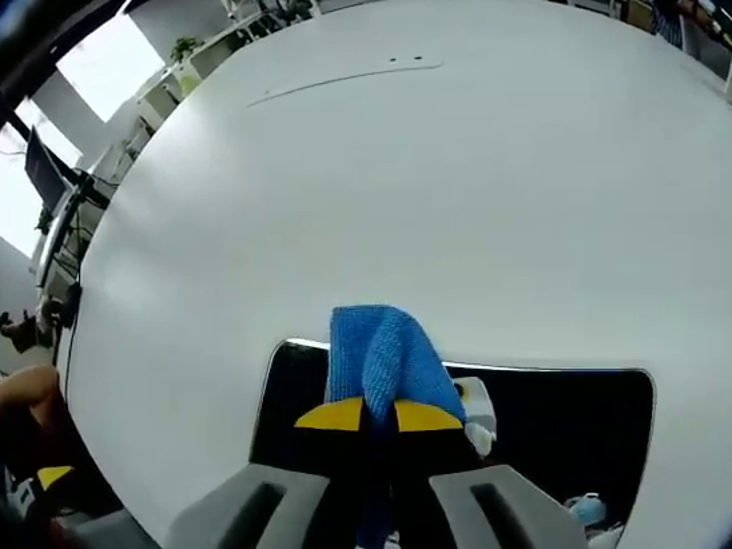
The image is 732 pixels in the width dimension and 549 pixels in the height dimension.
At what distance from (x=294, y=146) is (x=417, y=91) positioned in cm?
13.6

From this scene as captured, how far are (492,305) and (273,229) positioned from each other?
161mm

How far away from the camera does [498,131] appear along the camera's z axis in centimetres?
18.9

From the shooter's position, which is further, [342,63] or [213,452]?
[342,63]

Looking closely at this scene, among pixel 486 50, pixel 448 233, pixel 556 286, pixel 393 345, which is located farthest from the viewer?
pixel 486 50

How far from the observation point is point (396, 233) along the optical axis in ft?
0.571

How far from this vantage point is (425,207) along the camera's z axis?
176 millimetres

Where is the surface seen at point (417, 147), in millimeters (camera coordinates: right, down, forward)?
(40, -99, 201)

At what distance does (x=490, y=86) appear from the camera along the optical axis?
0.218 metres

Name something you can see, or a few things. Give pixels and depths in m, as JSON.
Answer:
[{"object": "crumpled blue cloth", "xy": [380, 357], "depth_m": 0.108}]

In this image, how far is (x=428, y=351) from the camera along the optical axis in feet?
0.377

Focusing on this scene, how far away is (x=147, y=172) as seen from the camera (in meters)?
0.400

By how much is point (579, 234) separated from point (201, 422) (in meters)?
0.284

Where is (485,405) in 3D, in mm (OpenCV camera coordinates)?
(54, 59, 109)

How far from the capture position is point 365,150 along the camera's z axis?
0.705ft

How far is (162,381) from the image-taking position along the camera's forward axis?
17.9 centimetres

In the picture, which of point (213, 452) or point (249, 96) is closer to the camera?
point (213, 452)

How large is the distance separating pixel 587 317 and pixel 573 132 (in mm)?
164
